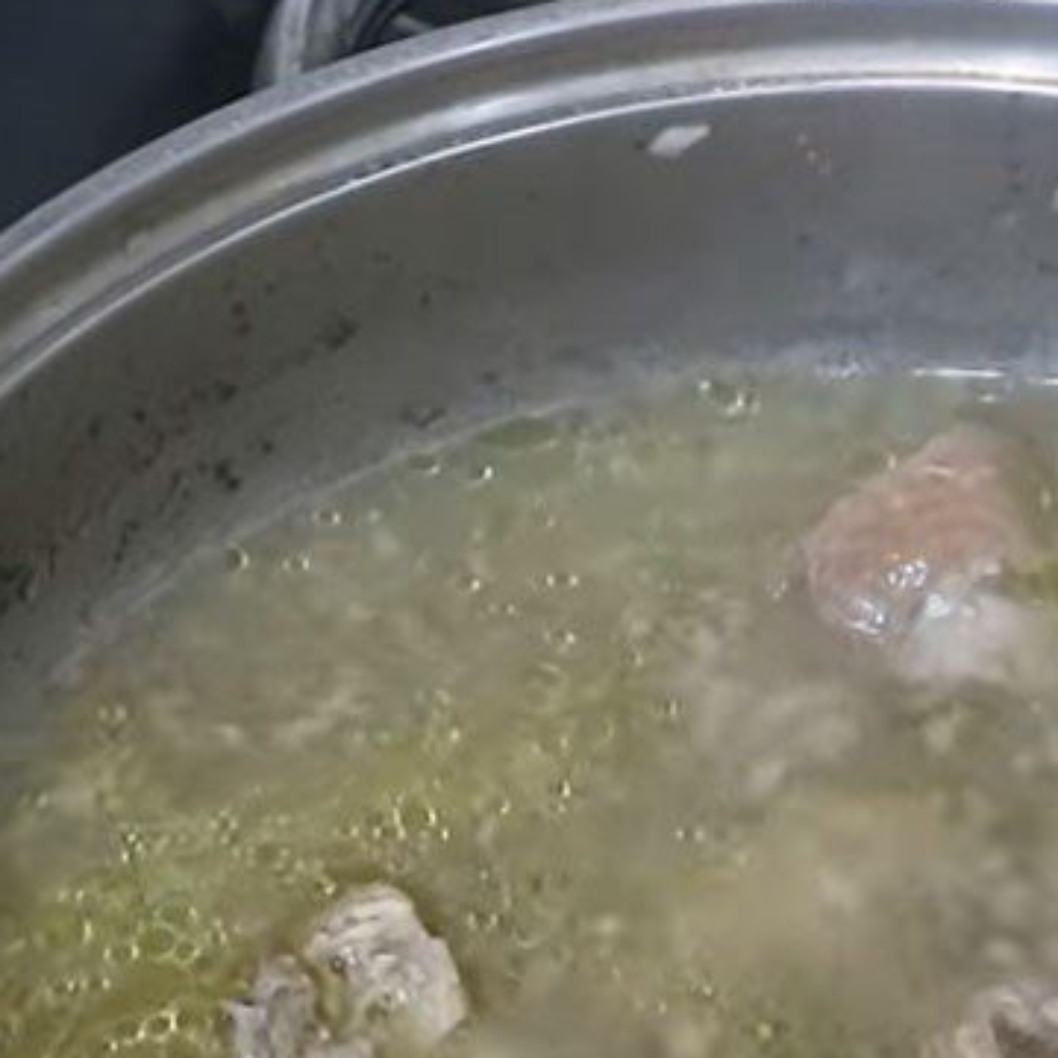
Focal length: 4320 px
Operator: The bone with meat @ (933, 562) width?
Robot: 3.9 centimeters
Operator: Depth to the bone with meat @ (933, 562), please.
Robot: 66.5 centimeters
